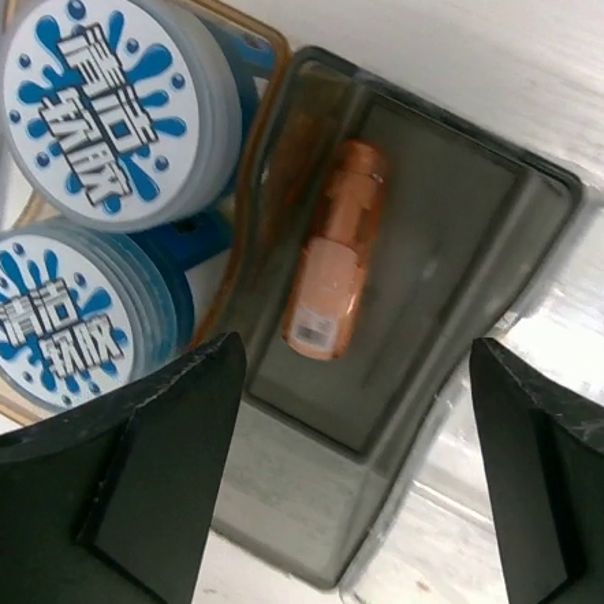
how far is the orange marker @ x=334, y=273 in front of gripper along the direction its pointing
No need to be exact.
5 centimeters.
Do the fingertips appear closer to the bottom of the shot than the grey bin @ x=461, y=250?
Yep.
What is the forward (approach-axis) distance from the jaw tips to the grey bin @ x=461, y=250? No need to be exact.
6 centimeters.
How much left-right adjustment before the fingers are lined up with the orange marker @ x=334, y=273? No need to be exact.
Left by 1 centimeter.
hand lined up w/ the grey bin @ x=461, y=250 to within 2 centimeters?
Nope.
